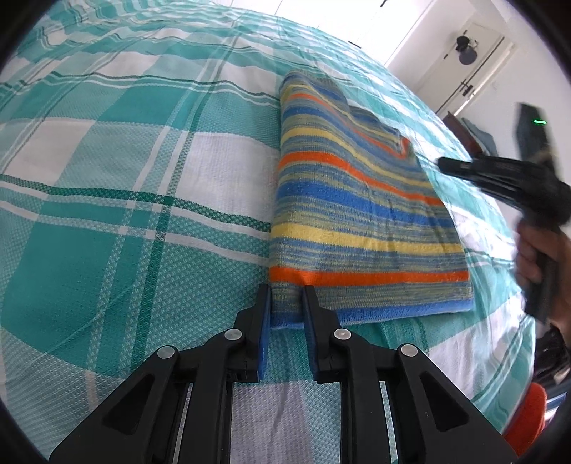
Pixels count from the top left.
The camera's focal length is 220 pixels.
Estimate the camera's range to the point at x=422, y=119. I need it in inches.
20.0
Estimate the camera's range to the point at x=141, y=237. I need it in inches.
4.1
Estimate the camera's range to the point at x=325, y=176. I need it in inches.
5.5
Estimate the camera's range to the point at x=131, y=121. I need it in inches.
5.5
